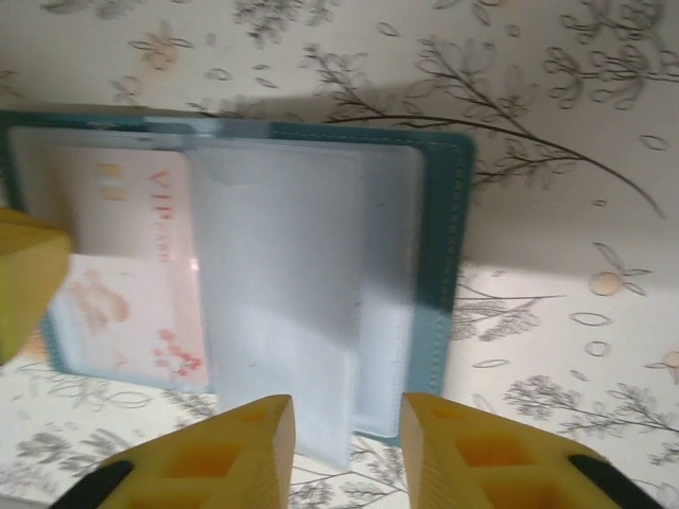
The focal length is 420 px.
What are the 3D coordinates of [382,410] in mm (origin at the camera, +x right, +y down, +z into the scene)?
(14, 56, 148)

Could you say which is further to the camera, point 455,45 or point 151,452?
point 455,45

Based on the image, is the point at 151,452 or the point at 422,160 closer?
the point at 151,452

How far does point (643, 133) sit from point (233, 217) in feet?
0.383

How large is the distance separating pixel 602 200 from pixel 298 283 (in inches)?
3.61

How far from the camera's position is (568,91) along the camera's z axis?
0.109 m

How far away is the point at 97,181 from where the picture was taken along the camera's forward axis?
131mm

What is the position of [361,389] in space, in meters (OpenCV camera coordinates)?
(0.007, 0.048, 0.145)

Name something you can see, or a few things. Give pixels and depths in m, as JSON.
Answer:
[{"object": "frosted sleeve pages", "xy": [276, 296], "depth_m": 0.133}, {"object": "credit card", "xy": [127, 212], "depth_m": 0.133}, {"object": "card holder", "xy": [441, 265], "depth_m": 0.127}]

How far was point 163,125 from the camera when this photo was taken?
129mm

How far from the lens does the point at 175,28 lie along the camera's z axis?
12.0 centimetres

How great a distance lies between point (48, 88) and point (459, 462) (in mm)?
159

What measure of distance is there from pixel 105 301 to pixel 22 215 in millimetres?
38

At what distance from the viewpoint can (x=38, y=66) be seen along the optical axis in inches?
5.19

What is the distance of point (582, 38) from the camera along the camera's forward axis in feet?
0.341

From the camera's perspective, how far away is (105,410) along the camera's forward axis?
18.1cm

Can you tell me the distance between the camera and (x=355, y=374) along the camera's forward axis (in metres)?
0.142
